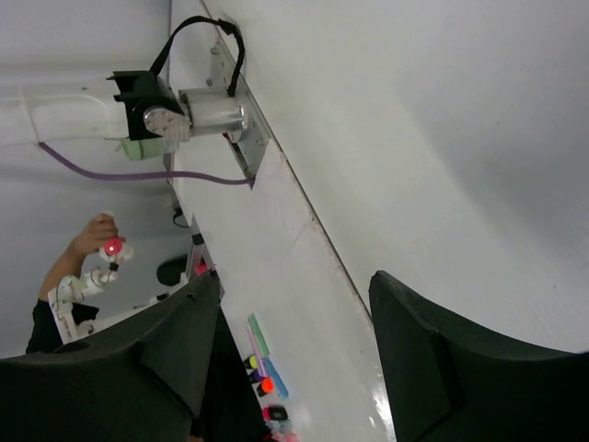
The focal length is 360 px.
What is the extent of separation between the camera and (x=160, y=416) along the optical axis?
0.272 ft

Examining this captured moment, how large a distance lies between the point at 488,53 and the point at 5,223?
4.198 ft

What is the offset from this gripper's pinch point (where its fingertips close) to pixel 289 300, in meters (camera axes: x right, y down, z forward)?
(-0.015, 0.094, 0.412)

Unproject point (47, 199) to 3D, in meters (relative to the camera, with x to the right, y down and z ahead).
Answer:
(-0.743, -0.077, 1.049)

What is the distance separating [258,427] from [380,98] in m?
0.968

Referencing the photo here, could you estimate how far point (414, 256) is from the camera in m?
0.315

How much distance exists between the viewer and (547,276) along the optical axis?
0.222m

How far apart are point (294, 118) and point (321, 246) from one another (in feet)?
0.507

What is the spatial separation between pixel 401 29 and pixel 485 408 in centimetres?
27.5

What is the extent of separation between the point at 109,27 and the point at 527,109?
0.779 m

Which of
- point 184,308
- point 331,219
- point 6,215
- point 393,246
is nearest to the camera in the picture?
point 184,308

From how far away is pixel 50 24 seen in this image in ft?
2.137

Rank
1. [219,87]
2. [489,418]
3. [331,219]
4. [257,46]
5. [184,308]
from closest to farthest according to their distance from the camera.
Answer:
[489,418], [184,308], [331,219], [257,46], [219,87]

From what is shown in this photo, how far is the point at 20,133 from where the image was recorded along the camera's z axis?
0.393 meters

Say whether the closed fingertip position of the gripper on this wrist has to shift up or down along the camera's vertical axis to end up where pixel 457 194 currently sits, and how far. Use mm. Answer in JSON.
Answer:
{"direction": "up", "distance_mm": 44}

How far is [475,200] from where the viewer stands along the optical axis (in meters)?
0.251

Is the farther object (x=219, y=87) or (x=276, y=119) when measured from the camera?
(x=219, y=87)

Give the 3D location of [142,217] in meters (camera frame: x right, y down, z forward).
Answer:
(-0.606, -0.030, 1.375)

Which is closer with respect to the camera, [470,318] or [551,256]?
[551,256]

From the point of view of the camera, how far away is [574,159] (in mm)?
193

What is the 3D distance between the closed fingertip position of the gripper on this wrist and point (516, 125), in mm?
168

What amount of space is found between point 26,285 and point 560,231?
5.433 feet

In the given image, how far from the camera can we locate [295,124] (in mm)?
425

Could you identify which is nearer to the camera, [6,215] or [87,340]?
[87,340]

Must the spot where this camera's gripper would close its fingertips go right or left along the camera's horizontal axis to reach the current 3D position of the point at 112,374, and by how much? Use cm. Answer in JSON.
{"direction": "left", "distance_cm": 2.9}

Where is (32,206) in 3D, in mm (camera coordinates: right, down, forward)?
(-784, -55, 1045)

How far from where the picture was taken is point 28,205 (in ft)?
3.390
